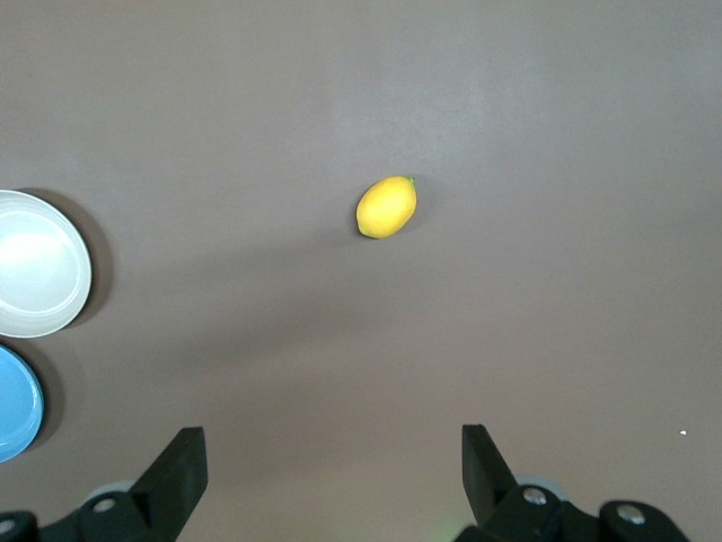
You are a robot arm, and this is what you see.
1. Shift the hand to face the lemon at (387, 208): how much over and up or down?
4.3 centimeters right, 9.5 centimeters up
2. What's the camera depth reading for the lemon at (387, 208)?
53.0 centimeters
